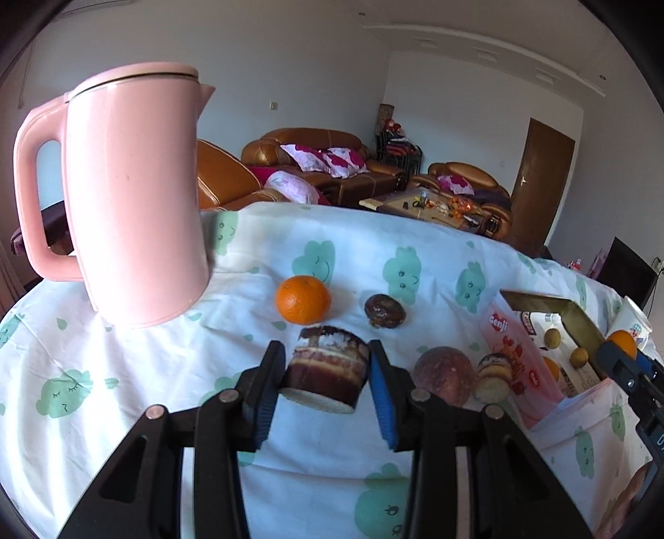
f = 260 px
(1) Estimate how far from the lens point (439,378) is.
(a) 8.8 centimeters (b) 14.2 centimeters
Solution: (b)
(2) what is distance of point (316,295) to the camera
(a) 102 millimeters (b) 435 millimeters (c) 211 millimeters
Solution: (c)
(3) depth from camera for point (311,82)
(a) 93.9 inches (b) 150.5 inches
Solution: (a)
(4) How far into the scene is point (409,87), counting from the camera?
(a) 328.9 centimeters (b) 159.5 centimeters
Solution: (a)
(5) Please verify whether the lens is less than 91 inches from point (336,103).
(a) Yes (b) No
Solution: (b)
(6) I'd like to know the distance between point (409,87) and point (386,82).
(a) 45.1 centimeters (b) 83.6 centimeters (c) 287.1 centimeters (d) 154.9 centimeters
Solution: (a)
